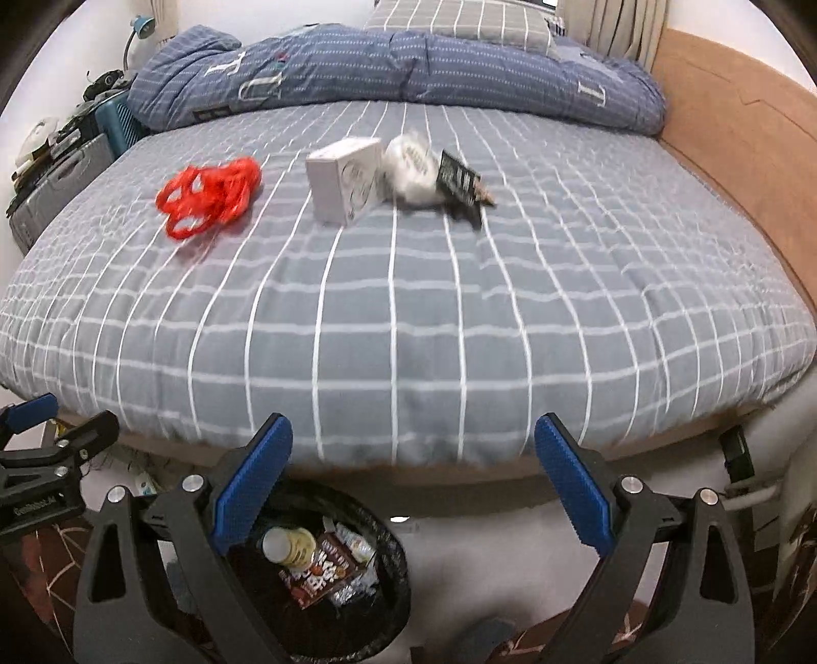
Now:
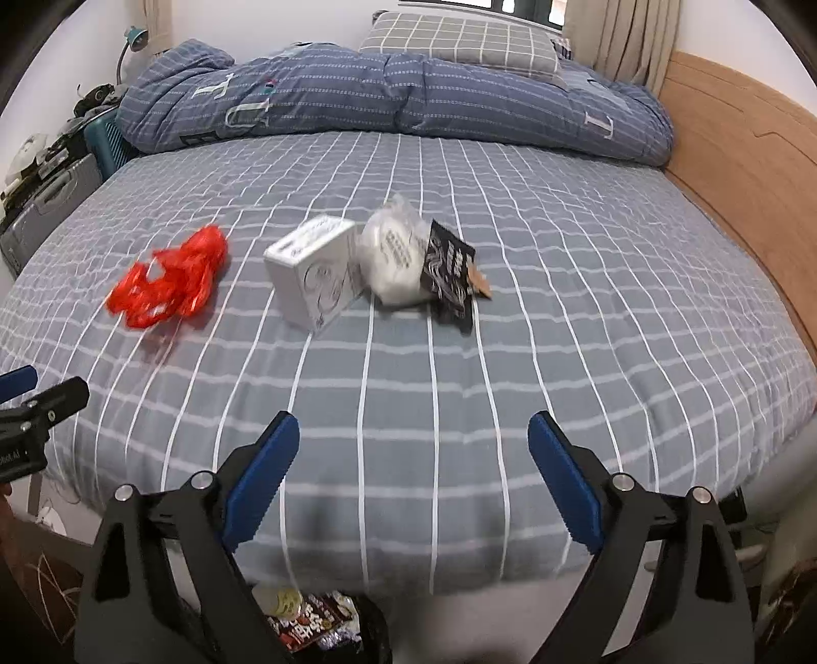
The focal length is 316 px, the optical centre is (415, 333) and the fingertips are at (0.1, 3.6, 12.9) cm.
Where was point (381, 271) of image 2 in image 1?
[404, 173]
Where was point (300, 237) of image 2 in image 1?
[335, 148]
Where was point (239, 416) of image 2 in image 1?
[278, 279]
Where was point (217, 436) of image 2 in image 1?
[256, 298]
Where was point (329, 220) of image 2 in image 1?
[359, 139]
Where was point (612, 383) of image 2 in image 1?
[608, 273]
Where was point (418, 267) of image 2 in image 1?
[434, 176]
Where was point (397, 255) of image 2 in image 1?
[416, 164]
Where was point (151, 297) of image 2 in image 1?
[195, 201]
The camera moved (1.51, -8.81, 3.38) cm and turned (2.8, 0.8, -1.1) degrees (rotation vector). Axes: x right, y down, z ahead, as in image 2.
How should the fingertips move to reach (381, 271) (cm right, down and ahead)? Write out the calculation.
In image 1: (404, 173)
Lens distortion: too large to triangulate
Depth ≈ 24.9 cm
Right of the camera = (x - centre x) × depth / focal length = (381 - 415) × 24.9 / 316 = -2.7 cm
Down from the camera = (y - centre y) × depth / focal length = (271 - 333) × 24.9 / 316 = -4.9 cm
Offset = (right, down, depth) - fingertips = (-2.7, -4.9, 24.9) - (0.1, 3.6, 12.9) = (-2.8, -8.5, 12.0) cm
Between the fingers? no
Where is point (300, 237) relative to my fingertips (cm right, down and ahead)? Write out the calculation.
In image 1: (335, 148)
Lens distortion: too large to triangulate
Depth ≈ 22.5 cm
Right of the camera ≈ -8.9 cm
Down from the camera ≈ -7.4 cm
Offset = (right, down, depth) - fingertips = (-8.9, -7.4, 22.5) - (0.1, 3.6, 12.9) = (-9.0, -11.0, 9.6) cm
Between the fingers? no
